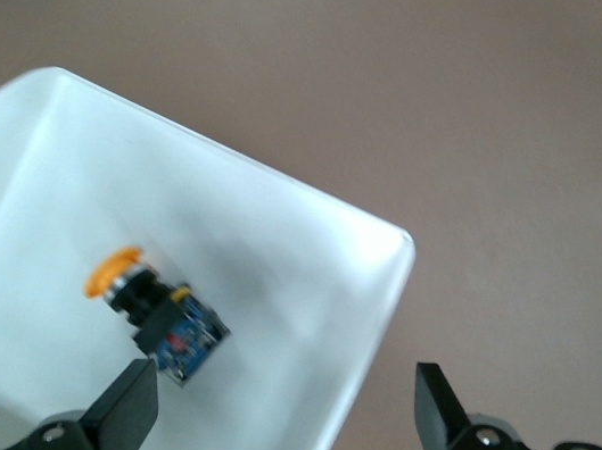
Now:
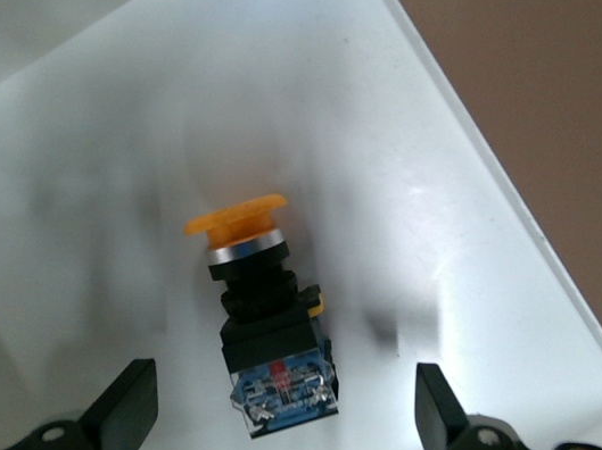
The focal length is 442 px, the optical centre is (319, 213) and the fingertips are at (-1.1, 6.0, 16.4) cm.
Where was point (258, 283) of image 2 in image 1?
[140, 299]
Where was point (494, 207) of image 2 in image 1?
[250, 175]
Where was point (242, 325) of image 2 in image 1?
[142, 327]
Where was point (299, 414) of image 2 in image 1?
[199, 358]
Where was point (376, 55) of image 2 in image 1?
[149, 139]
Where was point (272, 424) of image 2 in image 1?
[187, 372]
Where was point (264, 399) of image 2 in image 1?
[175, 360]
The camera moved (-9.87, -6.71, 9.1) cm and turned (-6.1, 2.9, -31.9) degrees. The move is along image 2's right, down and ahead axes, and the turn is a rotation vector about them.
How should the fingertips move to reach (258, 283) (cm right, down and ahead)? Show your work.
Same point in image 1: (140, 299)
Lens distortion: small
Without the rotation = (140, 299) rotated by (6.1, -2.9, 31.9) degrees = (109, 139)
Parallax in x = 109 − 258 = -149 px
Pixels from centre = 109 − 319 = -210 px
Depth = (focal length × move right − pixels from centre × move ahead) / parallax = (442 × (-9.87) − (-210) × 9.1) / (-149) = (-4362.54 − (-1911)) / (-149) = -2451.54 / (-149) = 16.5 cm
Right of the camera = (x − centre x) × depth / focal length = (258 − 319) × 16.5 / 442 = -2.3 cm
Down from the camera = (y − centre y) × depth / focal length = (283 − 213) × 16.5 / 442 = 2.6 cm
From the fingertips = (right, down, depth) − fingertips = (-2.3, 2.6, 16.5) − (-1.1, 6.0, 16.4) = (-1.2, -3.4, 0.1) cm
Between the fingers? no
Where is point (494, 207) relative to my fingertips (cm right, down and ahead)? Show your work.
Same point in image 1: (250, 175)
Lens distortion: small
Without the rotation = (250, 175) rotated by (6.1, -2.9, 31.9) degrees = (271, 91)
Parallax in x = 271 − 494 = -223 px
Pixels from centre = 271 − 319 = -48 px
Depth = (focal length × move right − pixels from centre × move ahead) / parallax = (442 × (-9.87) − (-48) × 9.1) / (-223) = (-4362.54 − (-436.8)) / (-223) = -3925.74 / (-223) = 17.6 cm
Right of the camera = (x − centre x) × depth / focal length = (494 − 319) × 17.6 / 442 = 7.0 cm
Down from the camera = (y − centre y) × depth / focal length = (207 − 213) × 17.6 / 442 = -0.2 cm
From the fingertips = (right, down, depth) − fingertips = (7.0, -0.2, 17.6) − (-1.1, 6.0, 16.4) = (8.1, -6.2, 1.2) cm
Between the fingers? no
